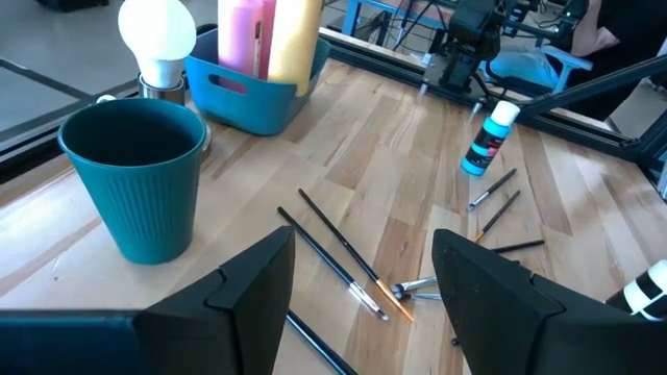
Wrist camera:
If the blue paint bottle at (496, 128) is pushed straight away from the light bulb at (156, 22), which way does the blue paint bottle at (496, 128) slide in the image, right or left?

right

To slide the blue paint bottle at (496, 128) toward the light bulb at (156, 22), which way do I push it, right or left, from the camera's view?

left

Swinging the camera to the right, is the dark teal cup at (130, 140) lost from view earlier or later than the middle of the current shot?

earlier

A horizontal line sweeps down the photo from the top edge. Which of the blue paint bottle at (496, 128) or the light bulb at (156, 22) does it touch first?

the light bulb

